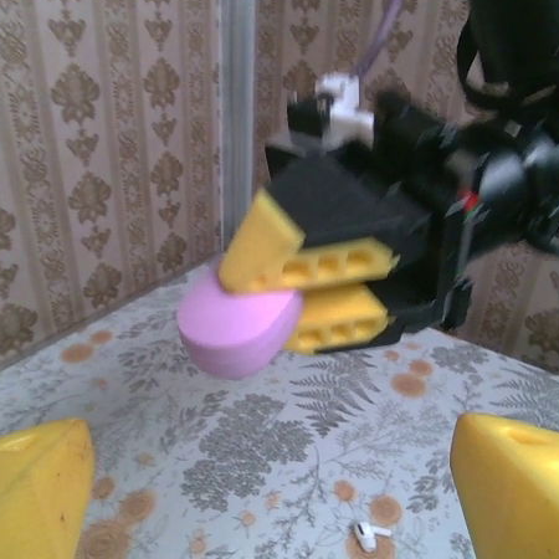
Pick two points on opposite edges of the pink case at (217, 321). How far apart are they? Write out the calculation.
True span: about 4.5 cm
Opposite edges: (177, 308), (284, 343)
Span in pixels = sqrt((284 - 177)^2 + (343 - 308)^2) = 113 px
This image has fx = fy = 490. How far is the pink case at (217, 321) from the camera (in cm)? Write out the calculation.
Distance from the camera = focal length * true span / span in pixels = 490 * 4.5 / 113 = 19.5 cm
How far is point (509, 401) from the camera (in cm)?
55.5
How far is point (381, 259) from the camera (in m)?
0.178
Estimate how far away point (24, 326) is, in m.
0.631
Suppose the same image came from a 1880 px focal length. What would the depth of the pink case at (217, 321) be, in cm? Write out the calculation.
Distance from the camera = focal length * true span / span in pixels = 1880 * 4.5 / 113 = 74.9 cm
